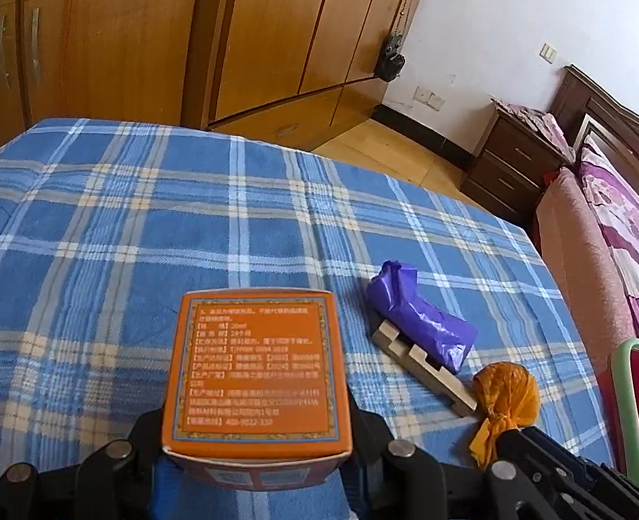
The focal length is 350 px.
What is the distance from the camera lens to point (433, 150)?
207.6cm

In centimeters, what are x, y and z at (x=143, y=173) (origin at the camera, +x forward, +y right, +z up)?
(23.4, -12.8, 6.7)

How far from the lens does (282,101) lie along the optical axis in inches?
39.19

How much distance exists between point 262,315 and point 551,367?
0.875 ft

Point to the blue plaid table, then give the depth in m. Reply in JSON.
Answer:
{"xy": [68, 268], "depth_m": 0.159}

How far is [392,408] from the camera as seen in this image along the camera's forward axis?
169 mm

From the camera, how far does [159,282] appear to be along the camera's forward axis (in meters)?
0.175

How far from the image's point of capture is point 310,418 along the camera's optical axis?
7.5cm

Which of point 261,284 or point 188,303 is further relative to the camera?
point 261,284

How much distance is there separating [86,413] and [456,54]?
7.277 feet

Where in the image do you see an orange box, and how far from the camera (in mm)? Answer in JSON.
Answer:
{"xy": [259, 371], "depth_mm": 81}

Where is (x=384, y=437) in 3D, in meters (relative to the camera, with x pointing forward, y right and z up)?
(0.082, 0.018, -0.045)

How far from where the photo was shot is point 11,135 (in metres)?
0.461

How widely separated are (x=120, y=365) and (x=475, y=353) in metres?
0.215

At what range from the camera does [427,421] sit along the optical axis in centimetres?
17.0

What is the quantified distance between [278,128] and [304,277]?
96.6cm

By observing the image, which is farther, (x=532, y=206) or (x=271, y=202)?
(x=532, y=206)

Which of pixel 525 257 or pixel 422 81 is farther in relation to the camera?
pixel 422 81

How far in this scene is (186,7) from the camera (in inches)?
21.20
